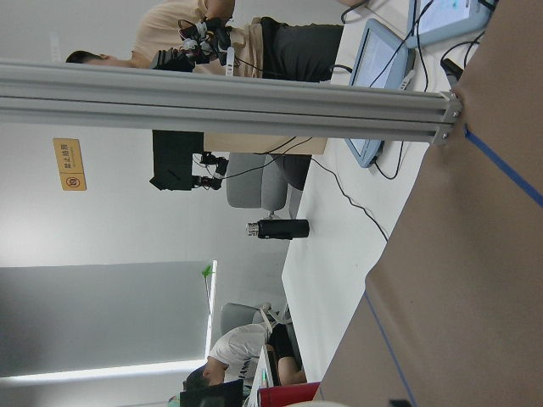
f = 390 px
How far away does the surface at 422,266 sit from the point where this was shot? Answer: 61.3 centimetres
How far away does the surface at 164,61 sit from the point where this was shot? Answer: 105.5 centimetres
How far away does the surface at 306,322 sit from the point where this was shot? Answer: 145.7 centimetres
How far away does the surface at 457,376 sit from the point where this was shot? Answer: 53.7 centimetres
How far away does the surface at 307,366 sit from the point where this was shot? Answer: 145.0 centimetres
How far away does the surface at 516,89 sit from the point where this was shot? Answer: 44.5 centimetres
